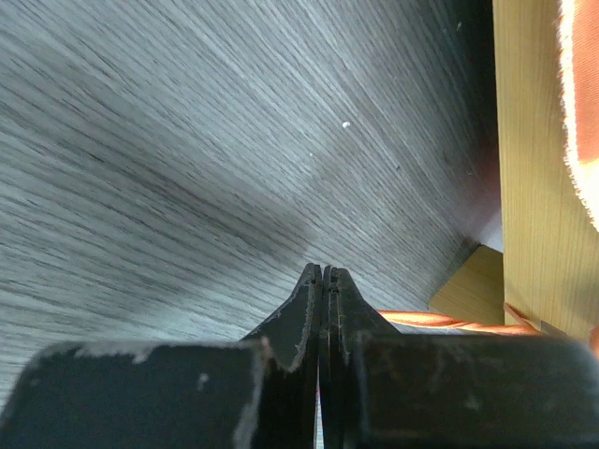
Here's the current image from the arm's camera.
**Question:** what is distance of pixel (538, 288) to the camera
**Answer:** 0.170 metres

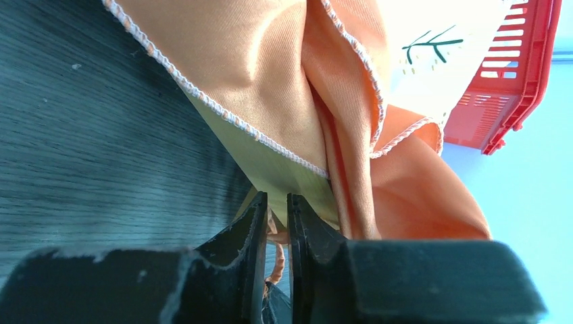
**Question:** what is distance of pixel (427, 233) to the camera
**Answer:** 0.112 metres

